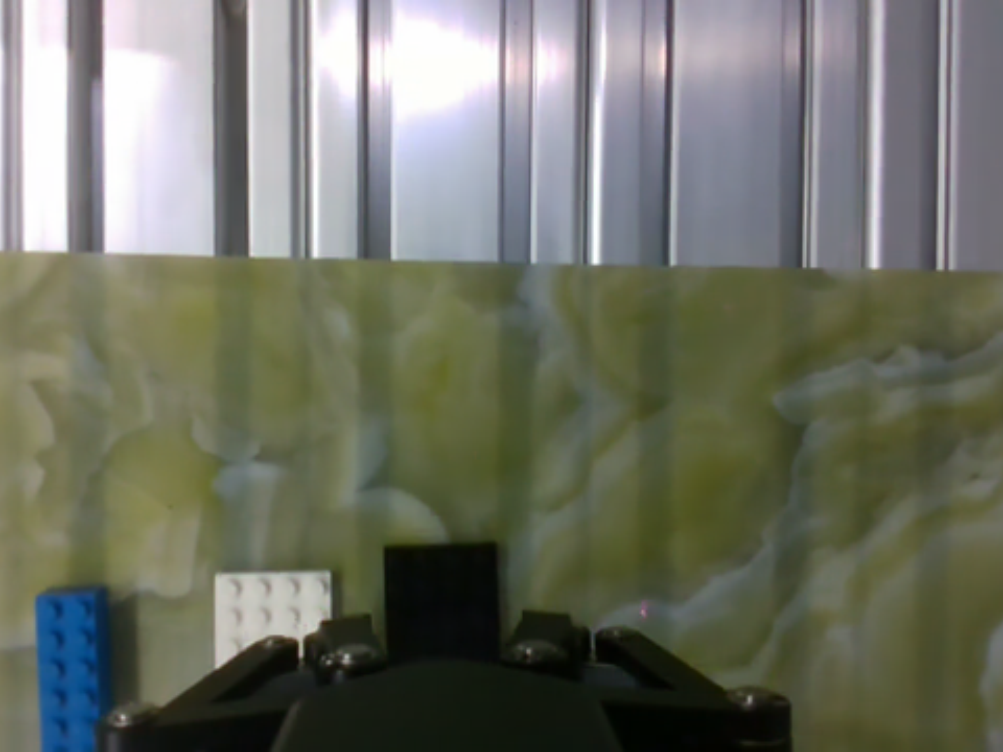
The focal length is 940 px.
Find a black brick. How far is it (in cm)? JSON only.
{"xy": [441, 585], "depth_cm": 26.3}
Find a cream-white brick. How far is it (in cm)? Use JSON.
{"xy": [274, 619], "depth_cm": 26.5}
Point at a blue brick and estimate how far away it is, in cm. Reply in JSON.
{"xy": [72, 667], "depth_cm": 25.7}
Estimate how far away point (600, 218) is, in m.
0.269
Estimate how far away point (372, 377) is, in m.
0.267
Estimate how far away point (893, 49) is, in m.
0.271
